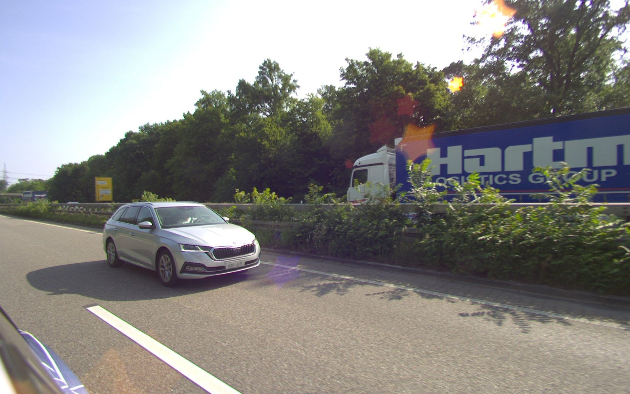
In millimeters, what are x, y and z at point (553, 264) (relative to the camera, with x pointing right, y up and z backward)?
(3785, -1027, -5085)

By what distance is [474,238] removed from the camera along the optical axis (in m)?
5.88

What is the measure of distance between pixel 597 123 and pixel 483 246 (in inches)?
315

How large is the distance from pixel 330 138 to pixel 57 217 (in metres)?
28.7

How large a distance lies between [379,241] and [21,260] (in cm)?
931

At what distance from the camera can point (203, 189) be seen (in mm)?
65335

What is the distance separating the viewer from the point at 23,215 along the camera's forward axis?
34869mm

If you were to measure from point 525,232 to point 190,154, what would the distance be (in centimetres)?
6612

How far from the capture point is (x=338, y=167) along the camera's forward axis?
51142mm

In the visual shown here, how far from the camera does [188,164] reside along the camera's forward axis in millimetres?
65363

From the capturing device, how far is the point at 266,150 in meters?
53.3

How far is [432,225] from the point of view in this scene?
23.1 ft

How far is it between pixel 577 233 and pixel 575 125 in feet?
24.5

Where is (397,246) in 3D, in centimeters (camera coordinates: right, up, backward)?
(190, -106, -714)

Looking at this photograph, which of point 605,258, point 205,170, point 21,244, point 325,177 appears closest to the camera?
point 605,258

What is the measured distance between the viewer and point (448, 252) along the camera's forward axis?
5947mm

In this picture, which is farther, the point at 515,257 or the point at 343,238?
the point at 343,238

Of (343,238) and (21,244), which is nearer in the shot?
(343,238)

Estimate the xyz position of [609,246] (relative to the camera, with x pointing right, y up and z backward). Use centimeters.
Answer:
(437, -72, -478)

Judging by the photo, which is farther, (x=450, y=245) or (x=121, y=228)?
(x=121, y=228)

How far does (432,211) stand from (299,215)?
4429 mm

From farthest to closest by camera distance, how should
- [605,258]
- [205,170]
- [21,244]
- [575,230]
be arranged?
[205,170], [21,244], [575,230], [605,258]

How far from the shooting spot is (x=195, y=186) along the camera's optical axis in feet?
210
